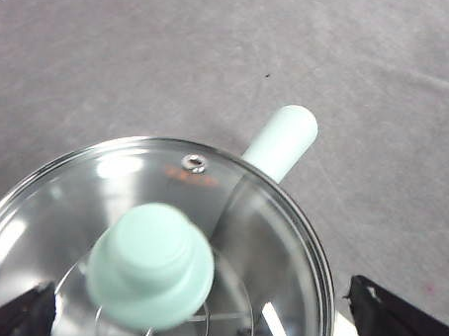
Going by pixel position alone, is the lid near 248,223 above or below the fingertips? above
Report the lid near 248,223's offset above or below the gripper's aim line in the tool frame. down: 2.7 centimetres
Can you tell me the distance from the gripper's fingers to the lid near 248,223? around 10.6 centimetres
